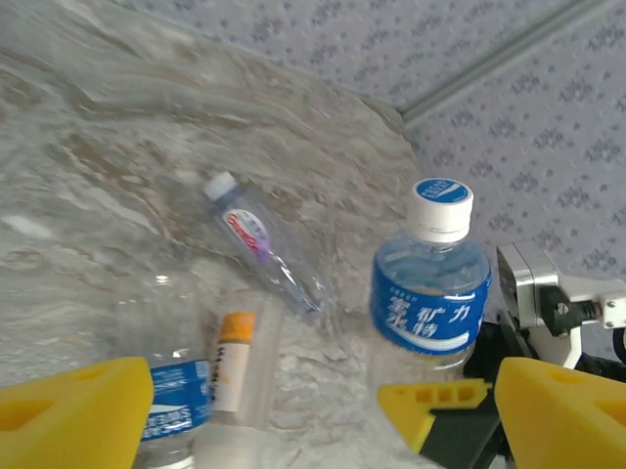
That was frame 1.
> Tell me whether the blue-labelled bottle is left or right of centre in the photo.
right
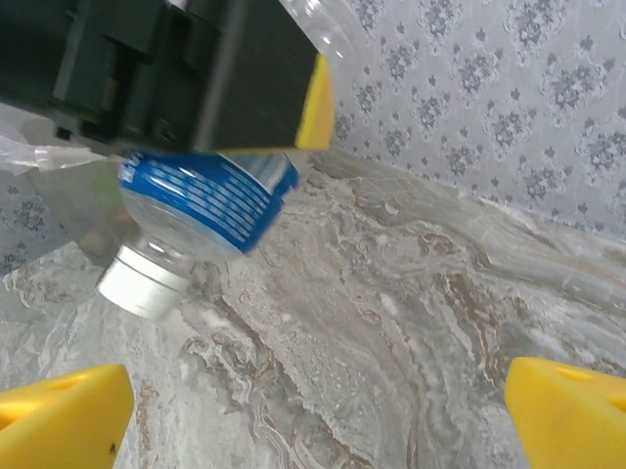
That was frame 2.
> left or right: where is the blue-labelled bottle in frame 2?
left
